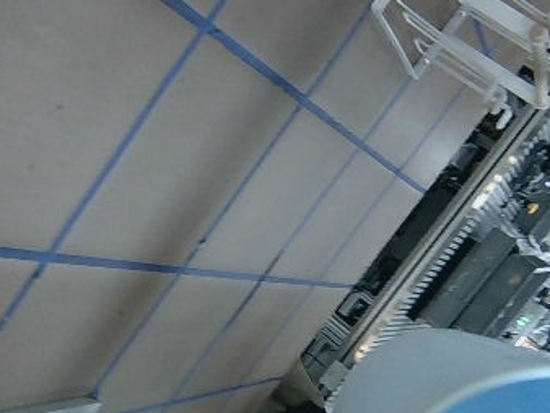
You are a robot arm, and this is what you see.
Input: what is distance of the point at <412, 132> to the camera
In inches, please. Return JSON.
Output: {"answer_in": 47.8}
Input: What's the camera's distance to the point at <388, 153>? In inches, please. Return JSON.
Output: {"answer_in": 46.9}
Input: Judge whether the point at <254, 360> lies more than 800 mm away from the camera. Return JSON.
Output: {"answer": true}
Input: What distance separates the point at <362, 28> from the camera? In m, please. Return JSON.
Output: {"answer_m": 0.857}
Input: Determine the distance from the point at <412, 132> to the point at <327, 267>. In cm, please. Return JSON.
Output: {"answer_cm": 27.7}
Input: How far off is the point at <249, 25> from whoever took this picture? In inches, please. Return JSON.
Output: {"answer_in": 26.9}
